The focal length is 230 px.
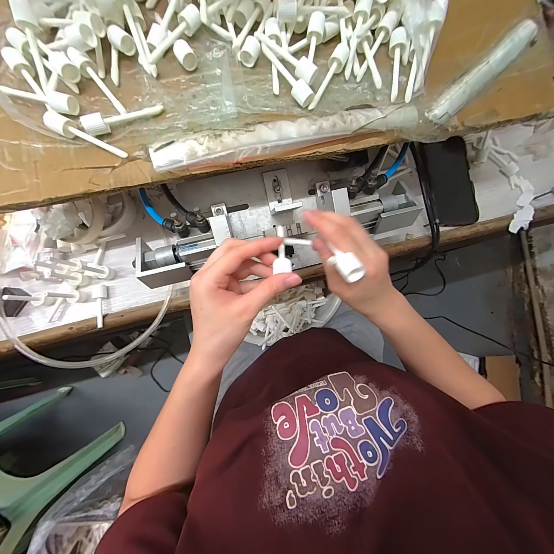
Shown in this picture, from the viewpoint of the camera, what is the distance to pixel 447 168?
0.439 metres

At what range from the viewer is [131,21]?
0.830ft

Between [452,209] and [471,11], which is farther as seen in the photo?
[452,209]

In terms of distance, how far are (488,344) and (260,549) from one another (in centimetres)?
137.8

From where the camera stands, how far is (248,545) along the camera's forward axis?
0.152 m

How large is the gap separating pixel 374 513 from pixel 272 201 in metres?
0.336

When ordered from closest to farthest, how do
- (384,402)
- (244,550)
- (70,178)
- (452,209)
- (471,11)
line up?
1. (244,550)
2. (384,402)
3. (70,178)
4. (471,11)
5. (452,209)

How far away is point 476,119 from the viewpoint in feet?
0.932

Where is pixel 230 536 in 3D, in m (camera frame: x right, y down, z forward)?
(-0.032, 0.175, 0.157)

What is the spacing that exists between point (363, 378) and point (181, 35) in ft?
1.428

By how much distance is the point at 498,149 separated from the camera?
44.8 cm

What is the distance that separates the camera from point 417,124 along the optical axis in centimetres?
27.1

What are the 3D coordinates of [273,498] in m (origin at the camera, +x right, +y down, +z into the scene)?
(-0.002, 0.166, 0.175)

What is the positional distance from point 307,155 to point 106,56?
251mm

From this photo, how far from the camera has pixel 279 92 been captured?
275 mm

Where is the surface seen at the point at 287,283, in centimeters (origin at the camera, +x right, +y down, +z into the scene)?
(0.9, 0.6, 20.7)

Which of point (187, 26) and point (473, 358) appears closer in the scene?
point (187, 26)

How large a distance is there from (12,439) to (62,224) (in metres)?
1.233

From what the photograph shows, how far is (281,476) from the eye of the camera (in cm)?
18.8

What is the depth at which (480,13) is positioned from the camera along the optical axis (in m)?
0.293

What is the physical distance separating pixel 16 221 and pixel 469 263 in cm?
168.5

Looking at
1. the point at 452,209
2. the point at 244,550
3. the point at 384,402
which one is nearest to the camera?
the point at 244,550

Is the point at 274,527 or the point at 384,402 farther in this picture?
the point at 384,402
